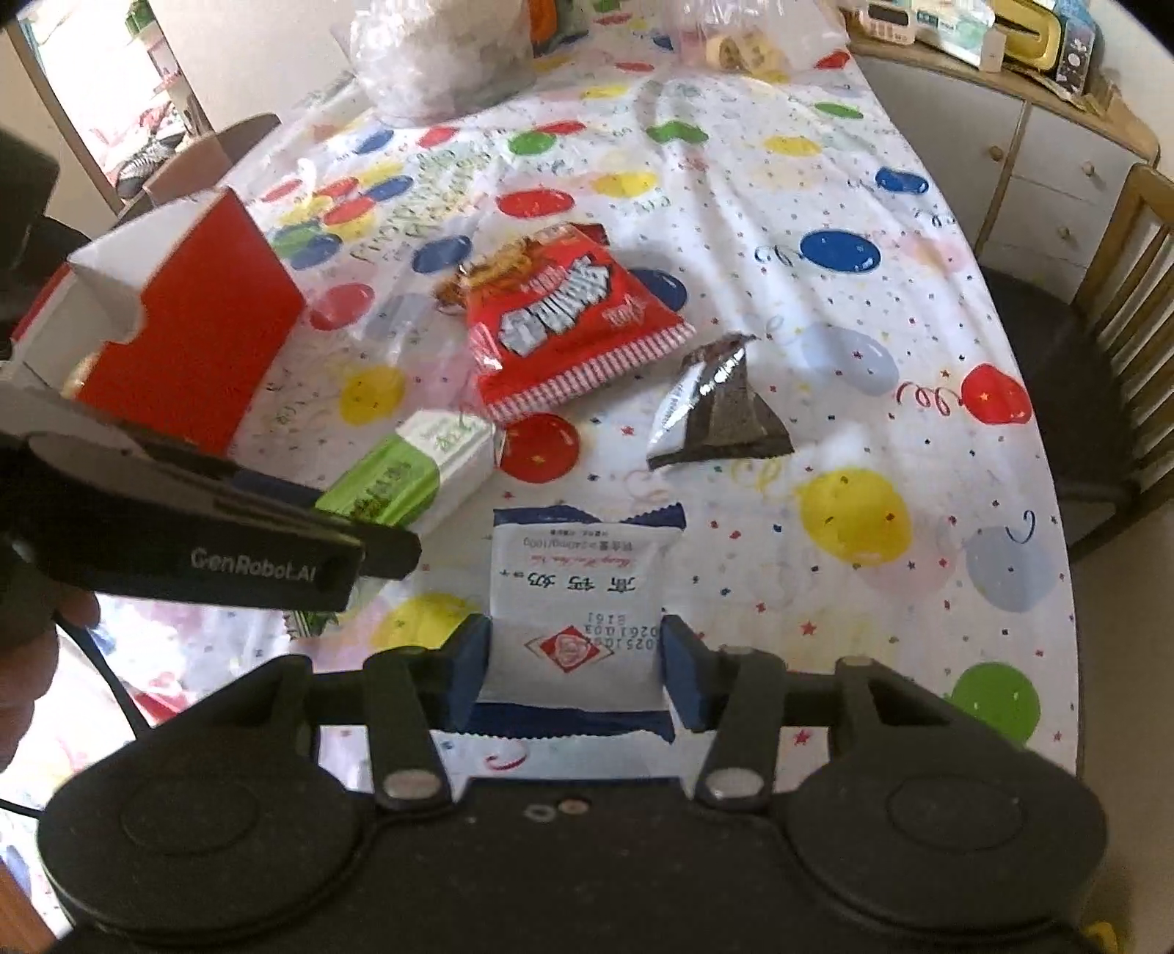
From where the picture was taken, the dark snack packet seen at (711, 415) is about 20 cm away.
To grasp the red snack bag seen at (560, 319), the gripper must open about 8 cm.
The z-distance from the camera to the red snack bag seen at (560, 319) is 24 cm.
